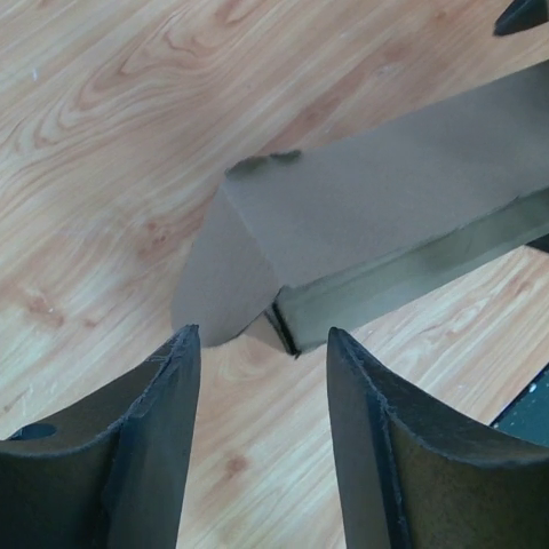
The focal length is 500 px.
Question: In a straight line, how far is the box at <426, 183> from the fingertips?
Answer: 3 inches

